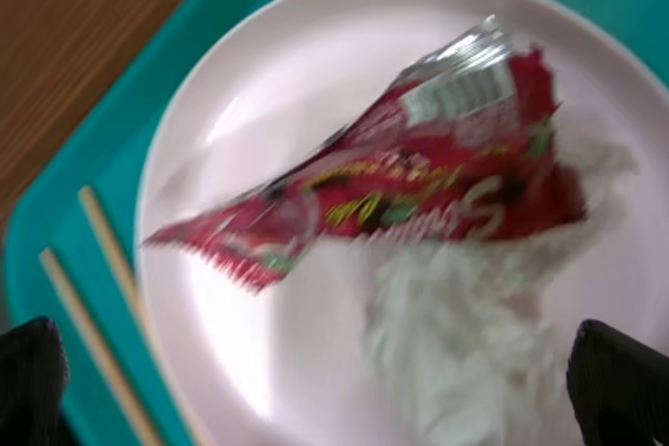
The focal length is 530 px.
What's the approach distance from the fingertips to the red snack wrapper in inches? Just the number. 2.2
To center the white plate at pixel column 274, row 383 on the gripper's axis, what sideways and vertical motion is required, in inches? left: 0.6, then down: 3.6
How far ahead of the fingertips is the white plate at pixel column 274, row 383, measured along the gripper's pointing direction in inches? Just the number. 2.9
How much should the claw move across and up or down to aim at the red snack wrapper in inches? right: 1.3, then up: 0.3
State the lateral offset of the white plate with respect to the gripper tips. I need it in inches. left: 0.6
